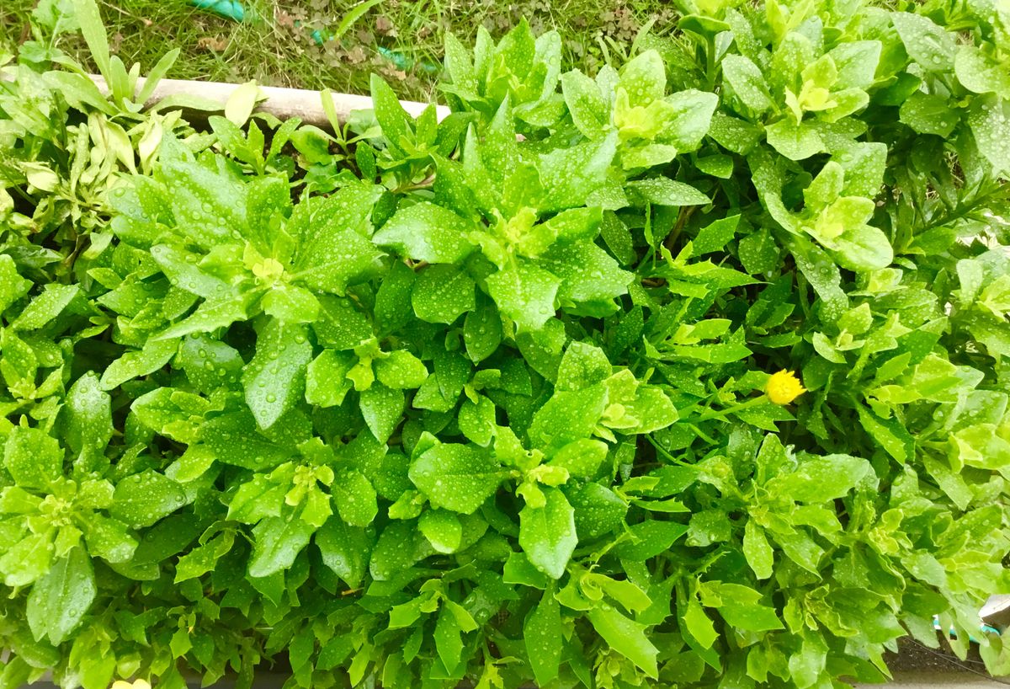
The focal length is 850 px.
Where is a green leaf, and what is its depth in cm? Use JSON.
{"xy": [276, 371], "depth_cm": 53.0}
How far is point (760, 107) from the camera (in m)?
0.611
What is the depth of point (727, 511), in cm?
66.0
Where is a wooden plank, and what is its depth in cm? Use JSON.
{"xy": [274, 99], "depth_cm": 77.9}
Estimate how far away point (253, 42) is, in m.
1.090
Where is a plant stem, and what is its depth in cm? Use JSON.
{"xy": [733, 408], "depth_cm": 64.8}
